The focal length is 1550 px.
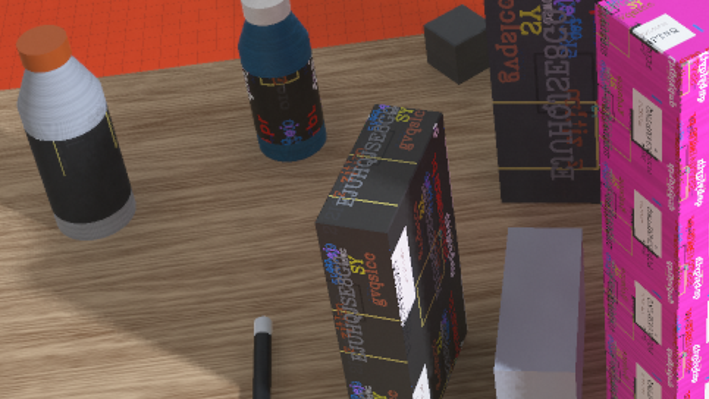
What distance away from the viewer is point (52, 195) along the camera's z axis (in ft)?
3.222

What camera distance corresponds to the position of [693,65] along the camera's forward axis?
23.29 inches

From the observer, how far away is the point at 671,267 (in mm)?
667

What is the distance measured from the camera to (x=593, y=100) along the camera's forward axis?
908 millimetres

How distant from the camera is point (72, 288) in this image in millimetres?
968

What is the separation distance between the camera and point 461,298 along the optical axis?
875 millimetres
